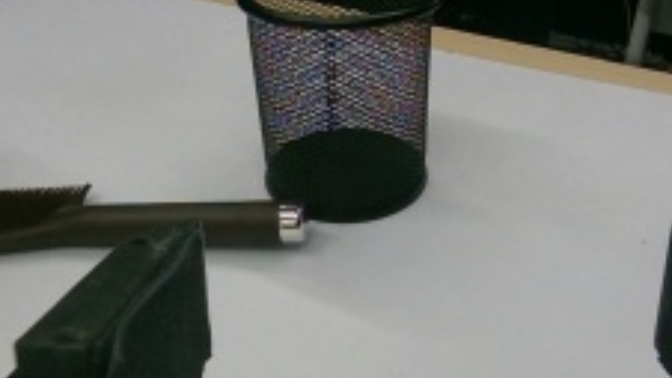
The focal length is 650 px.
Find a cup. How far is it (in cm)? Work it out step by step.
Location: (328, 84)
Endpoints: (257, 90), (426, 90)
Apparent size = 426 - 257 = 169 px
Actual size: about 7.5 cm
Depth = focal length * actual size / apparent size = 650 * 7.5 / 169 = 28.8 cm
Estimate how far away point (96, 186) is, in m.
0.331
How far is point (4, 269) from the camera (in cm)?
27.8
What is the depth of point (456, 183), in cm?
33.1
